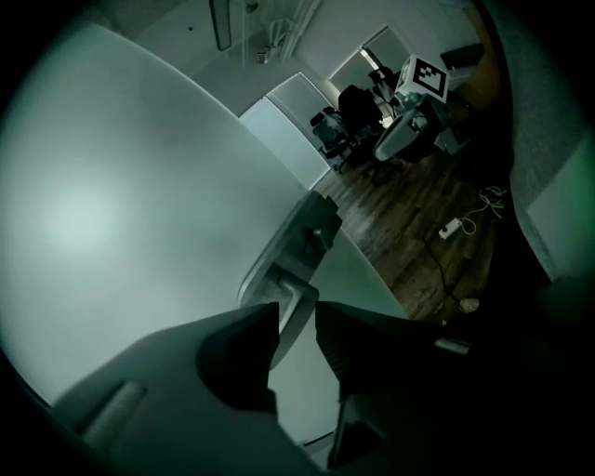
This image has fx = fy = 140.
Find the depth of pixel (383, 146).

about 0.18 metres

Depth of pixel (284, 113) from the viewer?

about 2.47 metres

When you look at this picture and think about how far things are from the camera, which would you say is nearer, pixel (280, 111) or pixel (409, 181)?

pixel (409, 181)

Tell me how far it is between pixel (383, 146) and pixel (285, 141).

about 3.20 metres

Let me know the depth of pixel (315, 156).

about 3.03 metres

